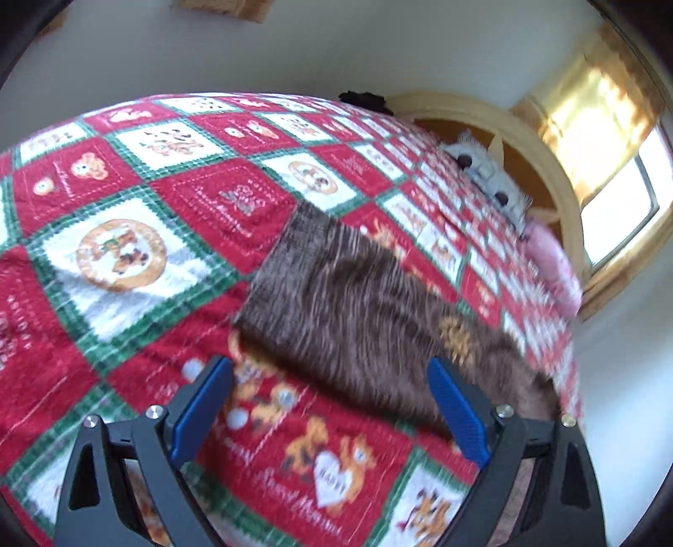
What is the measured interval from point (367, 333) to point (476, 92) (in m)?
1.707

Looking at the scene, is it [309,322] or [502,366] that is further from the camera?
[502,366]

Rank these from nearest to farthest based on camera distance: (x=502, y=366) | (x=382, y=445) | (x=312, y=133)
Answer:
(x=382, y=445) < (x=502, y=366) < (x=312, y=133)

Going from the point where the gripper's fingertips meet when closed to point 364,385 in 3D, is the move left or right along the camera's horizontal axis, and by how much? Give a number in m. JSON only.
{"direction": "right", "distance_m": 0.020}

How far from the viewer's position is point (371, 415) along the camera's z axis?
0.125m

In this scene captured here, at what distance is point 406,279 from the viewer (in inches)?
8.32

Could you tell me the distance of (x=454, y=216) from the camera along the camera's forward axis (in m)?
0.431

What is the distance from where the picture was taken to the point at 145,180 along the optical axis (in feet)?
0.383

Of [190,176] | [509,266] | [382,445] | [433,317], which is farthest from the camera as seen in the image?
[509,266]

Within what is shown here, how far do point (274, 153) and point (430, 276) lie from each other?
0.189 meters

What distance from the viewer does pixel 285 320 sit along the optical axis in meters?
0.124

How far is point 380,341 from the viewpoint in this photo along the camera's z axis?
155mm

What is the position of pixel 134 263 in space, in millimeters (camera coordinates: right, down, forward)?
(-89, -11, 94)

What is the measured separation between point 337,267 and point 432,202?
30.1cm

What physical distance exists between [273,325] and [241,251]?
0.045m

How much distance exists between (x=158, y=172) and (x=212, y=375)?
0.131m

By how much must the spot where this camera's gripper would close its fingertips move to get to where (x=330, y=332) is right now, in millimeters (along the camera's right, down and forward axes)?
(1, -11, 5)

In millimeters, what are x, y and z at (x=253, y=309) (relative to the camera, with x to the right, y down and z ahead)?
(-35, 11, 117)

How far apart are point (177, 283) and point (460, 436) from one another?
0.433ft

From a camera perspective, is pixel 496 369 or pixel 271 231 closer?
pixel 271 231

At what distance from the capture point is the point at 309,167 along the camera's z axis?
8.81 inches

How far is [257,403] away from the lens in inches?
3.83

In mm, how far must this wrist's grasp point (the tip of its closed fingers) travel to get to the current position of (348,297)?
42

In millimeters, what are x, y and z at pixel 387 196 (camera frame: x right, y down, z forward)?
(70, -107, 286)

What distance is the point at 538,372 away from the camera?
0.919 ft

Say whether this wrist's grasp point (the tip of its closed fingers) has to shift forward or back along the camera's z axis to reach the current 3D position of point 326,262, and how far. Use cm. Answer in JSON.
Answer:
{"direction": "forward", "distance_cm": 3.3}

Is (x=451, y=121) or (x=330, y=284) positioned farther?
(x=451, y=121)
